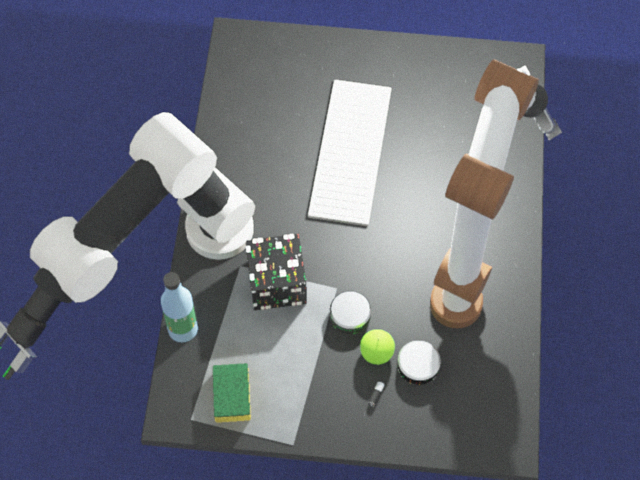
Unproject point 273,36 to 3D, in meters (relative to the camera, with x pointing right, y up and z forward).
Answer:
(-0.109, 0.476, 2.882)

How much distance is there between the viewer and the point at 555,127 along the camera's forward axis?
2348 mm

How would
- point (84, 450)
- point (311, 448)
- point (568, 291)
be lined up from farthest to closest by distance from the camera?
point (568, 291)
point (84, 450)
point (311, 448)

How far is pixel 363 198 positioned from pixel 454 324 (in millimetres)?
349

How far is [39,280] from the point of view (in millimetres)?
2241

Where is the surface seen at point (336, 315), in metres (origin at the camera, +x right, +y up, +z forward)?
(0.034, -0.154, 2.506)

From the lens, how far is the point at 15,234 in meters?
3.349

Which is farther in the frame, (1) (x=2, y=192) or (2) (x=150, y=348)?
(1) (x=2, y=192)

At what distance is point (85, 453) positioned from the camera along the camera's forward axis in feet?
10.042

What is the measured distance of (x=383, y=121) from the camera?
2.755 meters

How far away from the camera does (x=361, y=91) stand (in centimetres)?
279.3

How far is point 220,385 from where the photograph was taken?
2433mm

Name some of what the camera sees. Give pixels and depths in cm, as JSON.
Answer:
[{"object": "can", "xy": [350, 312], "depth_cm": 251.0}, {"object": "keyboard", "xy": [350, 153], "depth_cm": 271.6}]

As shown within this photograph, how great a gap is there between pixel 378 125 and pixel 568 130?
0.965 meters

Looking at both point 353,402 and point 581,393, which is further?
point 581,393

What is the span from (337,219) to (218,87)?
44.2 cm

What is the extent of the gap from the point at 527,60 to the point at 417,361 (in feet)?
2.683

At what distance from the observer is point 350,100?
9.126 feet
